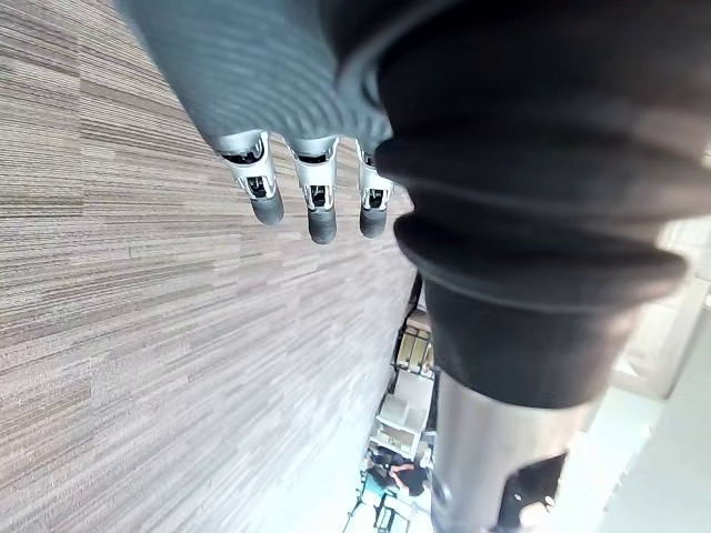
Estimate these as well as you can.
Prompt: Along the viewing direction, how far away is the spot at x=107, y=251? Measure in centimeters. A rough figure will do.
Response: 61 centimeters.

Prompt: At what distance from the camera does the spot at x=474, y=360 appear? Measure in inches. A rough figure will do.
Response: 3 inches.

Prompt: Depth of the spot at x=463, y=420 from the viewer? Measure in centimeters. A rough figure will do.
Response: 8 centimeters.

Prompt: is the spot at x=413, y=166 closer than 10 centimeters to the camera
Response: Yep.

